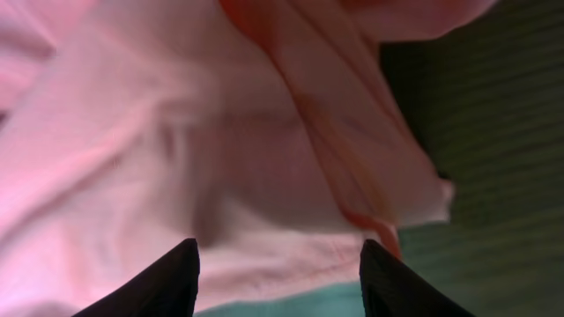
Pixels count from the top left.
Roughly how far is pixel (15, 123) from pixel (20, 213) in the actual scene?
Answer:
4.0 cm
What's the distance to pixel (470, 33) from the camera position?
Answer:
8.6 cm
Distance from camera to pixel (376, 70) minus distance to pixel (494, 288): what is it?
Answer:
-2.7 cm
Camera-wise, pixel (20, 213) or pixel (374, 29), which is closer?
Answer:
pixel (374, 29)
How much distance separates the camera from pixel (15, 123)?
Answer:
10.1 cm
